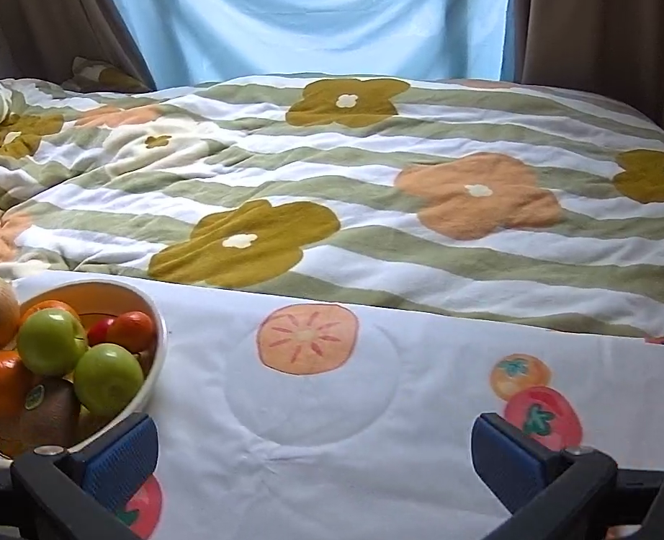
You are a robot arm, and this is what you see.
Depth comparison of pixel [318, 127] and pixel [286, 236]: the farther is pixel [318, 127].
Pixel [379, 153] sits 103cm from the camera.
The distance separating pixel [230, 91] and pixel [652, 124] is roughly 107cm.
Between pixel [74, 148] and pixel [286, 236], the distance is 68cm.
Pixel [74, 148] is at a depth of 116cm.
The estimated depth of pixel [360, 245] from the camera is 80cm.
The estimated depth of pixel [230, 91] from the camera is 132cm.
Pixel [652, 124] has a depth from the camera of 111cm.
